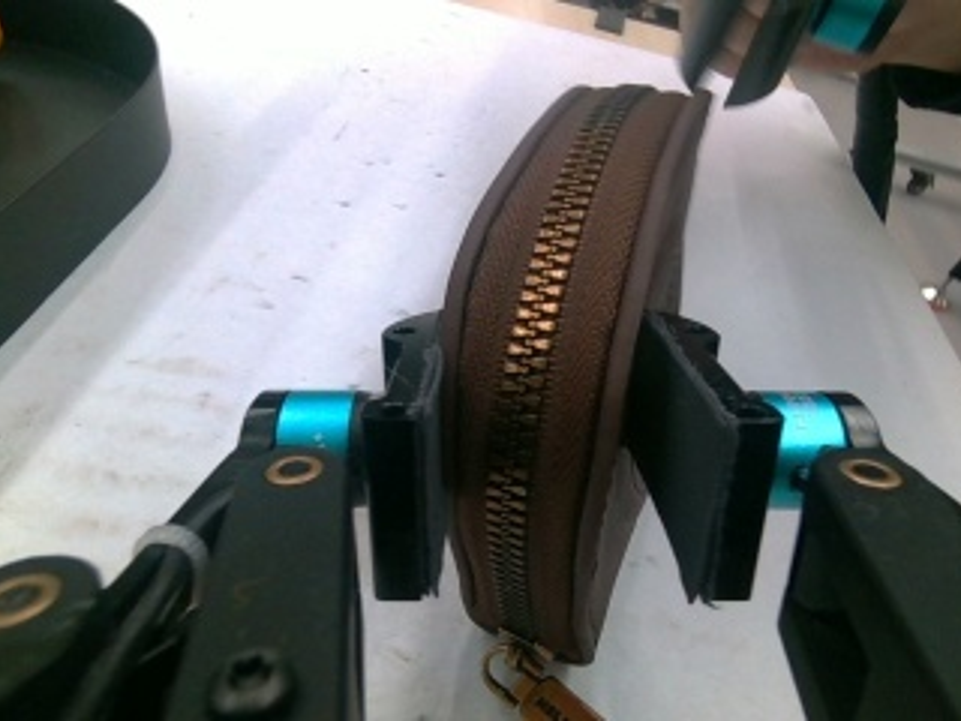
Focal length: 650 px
More than 4 centimetres wide: is that true of the brown leather pouch? No
How much length does the brown leather pouch have, in cm? Don't use digits. Ten centimetres
How far is the brown leather pouch from me, looking through this camera, in cm? Don't use digits. Nine centimetres
